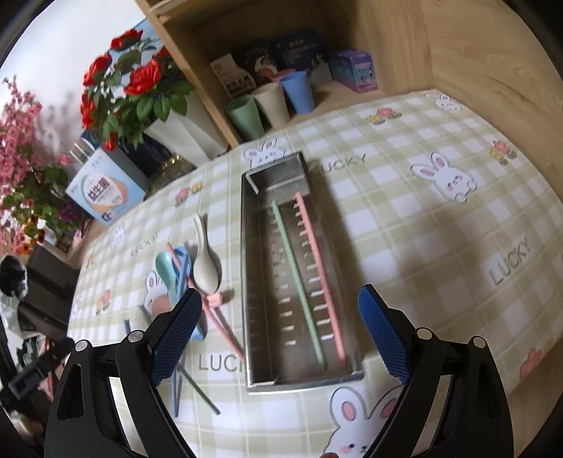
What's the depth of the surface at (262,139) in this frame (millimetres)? Estimated at 439 mm.
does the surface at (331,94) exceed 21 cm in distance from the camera Yes
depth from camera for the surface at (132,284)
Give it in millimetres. Depth: 348 mm.
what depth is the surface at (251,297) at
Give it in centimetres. Estimated at 20.8 cm.
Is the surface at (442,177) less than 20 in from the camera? Yes
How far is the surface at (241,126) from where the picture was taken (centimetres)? I'd estimate 45.0 cm.
